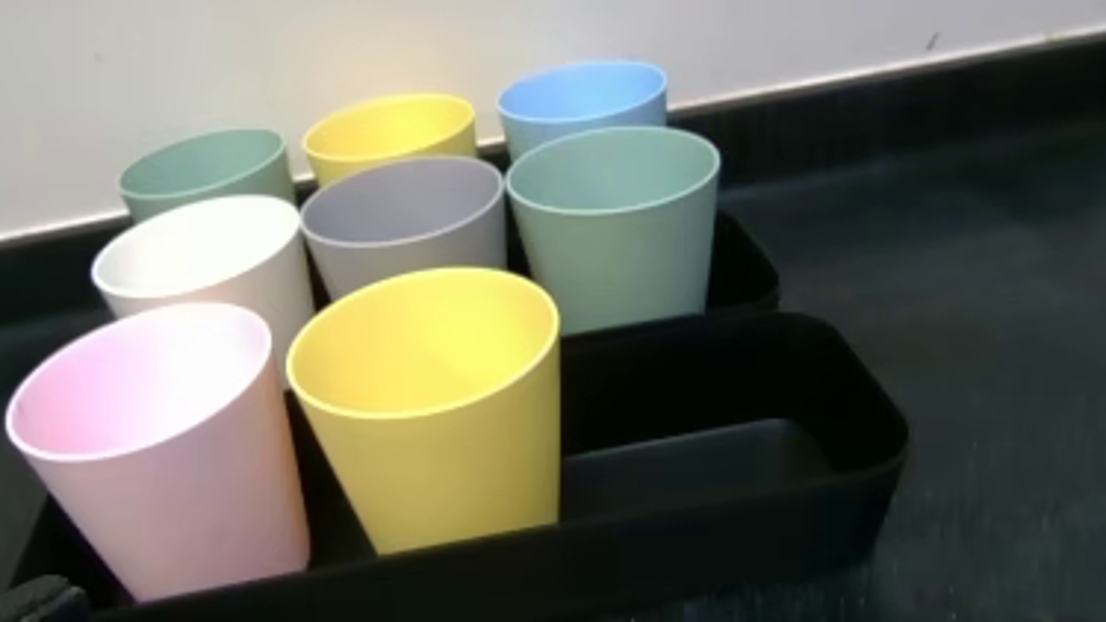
A gripper closing on the yellow cup at 423,358 needs an opening of about 65 mm.
For the pink cup at 187,496, the width is 64 mm.
The yellow cup at 423,358 appears at a camera distance of 293 mm.
distance from the black tray at 732,417 to the yellow cup at 423,358 is roughly 113 mm
